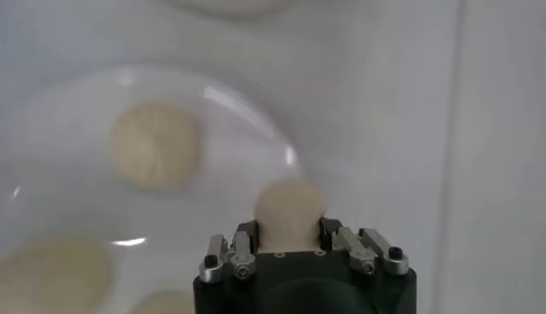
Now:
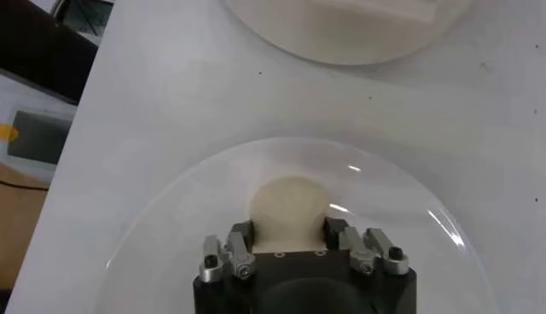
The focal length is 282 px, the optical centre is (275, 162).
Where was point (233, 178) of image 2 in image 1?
[101, 99]
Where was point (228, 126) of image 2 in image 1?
[99, 54]
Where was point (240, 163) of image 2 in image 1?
[107, 86]
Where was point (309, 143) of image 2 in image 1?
[175, 73]
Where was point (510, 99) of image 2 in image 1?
[353, 54]
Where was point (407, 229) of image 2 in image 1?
[260, 150]
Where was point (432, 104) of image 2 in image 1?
[292, 51]
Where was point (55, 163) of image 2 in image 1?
out of view
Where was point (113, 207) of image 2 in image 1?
out of view
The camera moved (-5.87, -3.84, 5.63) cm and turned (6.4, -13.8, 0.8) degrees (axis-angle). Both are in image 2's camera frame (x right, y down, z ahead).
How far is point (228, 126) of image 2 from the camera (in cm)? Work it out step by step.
Match in image 1: (99, 54)
Lens distortion: small
With the camera's turn undone = (99, 54) rotated by (-6.4, 13.8, -0.8) degrees = (185, 100)
Disparity in x = 185 - 228 = -43 px
Pixels from centre = 185 - 275 = -90 px
Depth = (focal length * move right - pixels from centre * move ahead) / disparity = (282 * (-5.87) - (-90) * 5.63) / (-43) = (-1655.34 - (-506.7)) / (-43) = -1148.64 / (-43) = 26.7 cm
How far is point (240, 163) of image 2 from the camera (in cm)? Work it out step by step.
Match in image 1: (107, 86)
Lens distortion: small
With the camera's turn undone = (107, 86) rotated by (-6.4, 13.8, -0.8) degrees = (191, 127)
Disparity in x = 191 - 240 = -49 px
Pixels from centre = 191 - 275 = -84 px
Depth = (focal length * move right - pixels from centre * move ahead) / disparity = (282 * (-5.87) - (-84) * 5.63) / (-49) = (-1655.34 - (-472.92)) / (-49) = -1182.42 / (-49) = 24.1 cm
